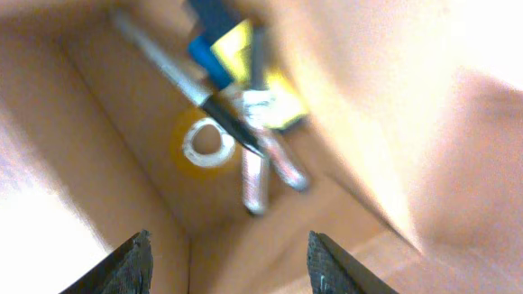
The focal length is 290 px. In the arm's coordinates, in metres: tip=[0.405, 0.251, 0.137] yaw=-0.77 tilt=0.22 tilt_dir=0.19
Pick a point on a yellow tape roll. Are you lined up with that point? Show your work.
Yellow tape roll: at (203, 145)
Where the gripper would land: (210, 139)
Error right in the image: about -0.006 m
Error up in the image: about -0.004 m
Image right, in the arm's axes = (cos(yaw), sin(yaw)) = (cos(-0.77), sin(-0.77)) = (0.718, -0.696)
Image up, in the arm's axes = (-sin(yaw), cos(yaw)) = (0.696, 0.718)
Move = error right * image right + error up * image up = -0.006 * (0.718, -0.696) + (-0.004) * (0.696, 0.718) = (-0.007, 0.001) m
Goal = tip + move = (0.405, 0.251) + (-0.007, 0.001) = (0.398, 0.252) m
Distance to move = sqrt((-0.007)^2 + 0.001^2) = 0.007 m
Lined up (within 0.02 m)? 0.007 < 0.02, so yes
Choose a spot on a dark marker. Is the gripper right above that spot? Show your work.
Dark marker: at (182, 80)
Where the gripper would land: (210, 139)
Error right in the image: about -0.020 m
Error up in the image: about 0.046 m
Image right, in the arm's axes = (cos(yaw), sin(yaw)) = (cos(-0.77), sin(-0.77)) = (0.718, -0.696)
Image up, in the arm's axes = (-sin(yaw), cos(yaw)) = (0.696, 0.718)
Move = error right * image right + error up * image up = -0.020 * (0.718, -0.696) + 0.046 * (0.696, 0.718) = (0.018, 0.047) m
Goal = tip + move = (0.405, 0.251) + (0.018, 0.047) = (0.423, 0.298) m
Distance to move = sqrt(0.018^2 + 0.047^2) = 0.050 m
Lined up (within 0.02 m)? 0.050 >= 0.02, so no
